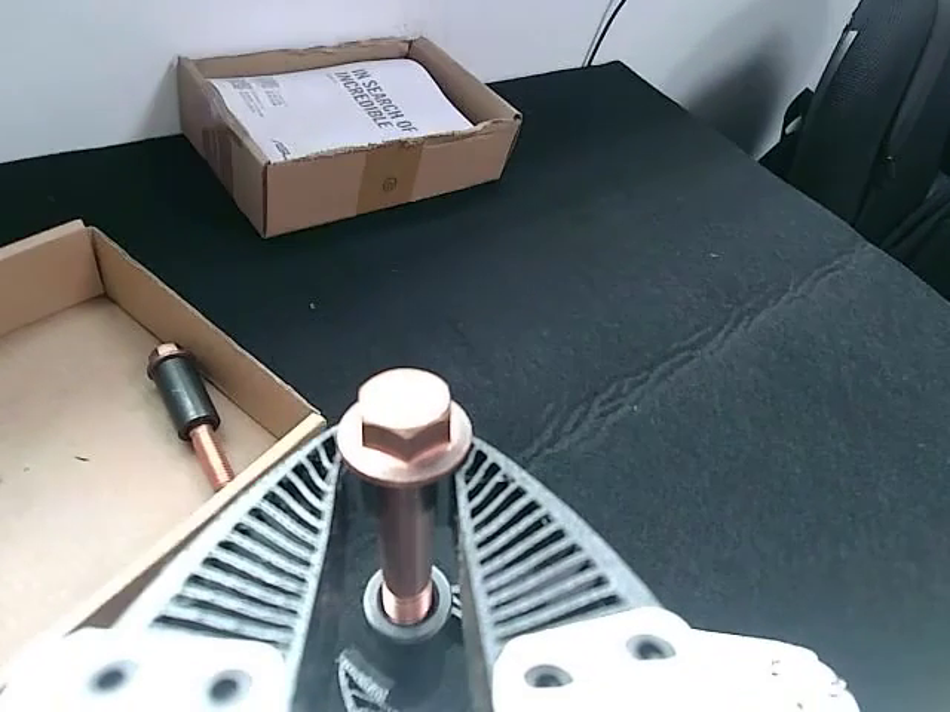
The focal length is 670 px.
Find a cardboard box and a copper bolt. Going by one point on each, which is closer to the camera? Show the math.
Cardboard box: at (318, 189), depth ~ 38.4 cm
Copper bolt: at (404, 436), depth ~ 11.0 cm
Depths: 11.0 < 38.4
Closer: copper bolt
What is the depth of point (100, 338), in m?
0.30
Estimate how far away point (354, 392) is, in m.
0.33
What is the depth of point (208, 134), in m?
0.40
